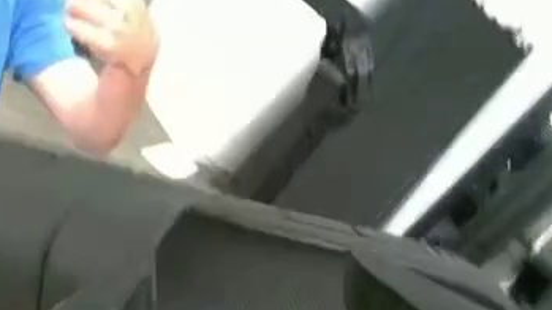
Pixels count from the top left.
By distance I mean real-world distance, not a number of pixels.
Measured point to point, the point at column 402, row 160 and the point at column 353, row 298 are 330 centimetres apart.
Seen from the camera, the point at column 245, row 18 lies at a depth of 300 centimetres.
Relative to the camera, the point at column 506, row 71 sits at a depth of 330 centimetres.
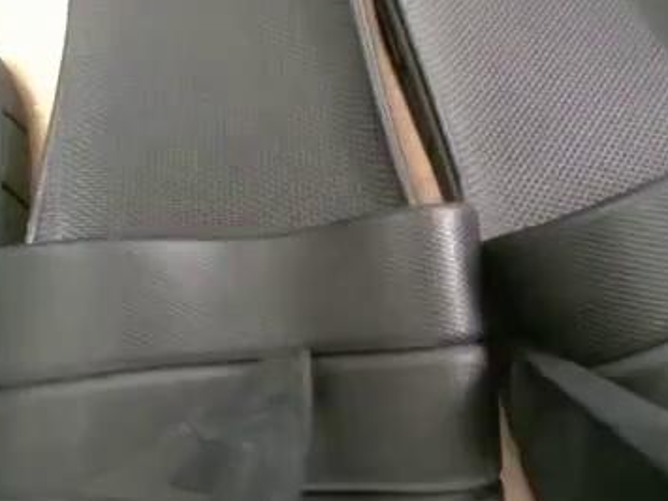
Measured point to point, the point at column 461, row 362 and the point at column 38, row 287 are 8 centimetres apart.
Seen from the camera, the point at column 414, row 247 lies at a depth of 11 centimetres.
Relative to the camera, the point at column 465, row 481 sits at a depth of 11 centimetres.
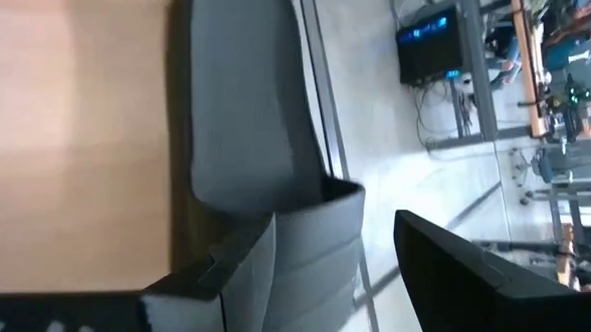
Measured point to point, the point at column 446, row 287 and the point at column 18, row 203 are 14 centimetres apart.
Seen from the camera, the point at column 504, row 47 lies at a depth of 256 centimetres.
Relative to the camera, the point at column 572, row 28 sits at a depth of 264 centimetres.
